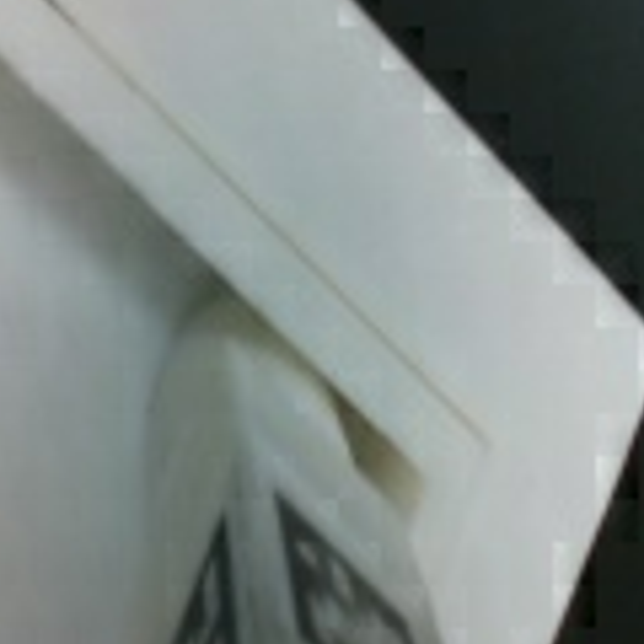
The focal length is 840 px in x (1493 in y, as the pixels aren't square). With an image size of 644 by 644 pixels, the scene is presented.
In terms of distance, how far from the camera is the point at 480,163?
0.123 meters

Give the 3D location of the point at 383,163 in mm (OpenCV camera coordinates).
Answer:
(9, -12, 120)

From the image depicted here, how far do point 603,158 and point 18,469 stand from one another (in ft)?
0.357

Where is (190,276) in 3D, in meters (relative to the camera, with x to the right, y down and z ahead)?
(-0.023, -0.004, 0.145)

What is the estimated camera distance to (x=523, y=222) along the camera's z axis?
12.5cm

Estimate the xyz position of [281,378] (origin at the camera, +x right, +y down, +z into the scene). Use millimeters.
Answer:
(-6, 5, 127)

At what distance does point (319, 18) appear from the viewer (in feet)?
0.378

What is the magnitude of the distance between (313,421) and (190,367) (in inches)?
0.85

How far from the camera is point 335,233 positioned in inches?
4.74

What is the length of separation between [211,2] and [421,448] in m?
0.048

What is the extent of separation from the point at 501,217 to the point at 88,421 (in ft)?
0.238

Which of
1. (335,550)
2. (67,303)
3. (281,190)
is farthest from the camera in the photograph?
(67,303)

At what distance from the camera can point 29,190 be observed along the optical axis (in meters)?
0.138

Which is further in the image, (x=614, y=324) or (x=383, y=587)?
(x=614, y=324)

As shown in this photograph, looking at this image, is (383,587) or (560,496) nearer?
(383,587)

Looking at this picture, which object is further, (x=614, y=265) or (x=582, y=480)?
(x=614, y=265)

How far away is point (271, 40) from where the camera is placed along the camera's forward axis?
11.4cm

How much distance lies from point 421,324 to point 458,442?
0.041ft

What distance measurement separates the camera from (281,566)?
0.078 m

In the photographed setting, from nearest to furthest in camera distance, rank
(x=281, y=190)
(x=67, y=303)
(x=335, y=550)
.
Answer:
(x=335, y=550)
(x=281, y=190)
(x=67, y=303)

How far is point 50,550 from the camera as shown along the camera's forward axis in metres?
0.149

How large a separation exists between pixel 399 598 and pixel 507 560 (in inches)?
1.71

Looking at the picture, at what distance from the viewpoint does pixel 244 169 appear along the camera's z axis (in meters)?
0.117
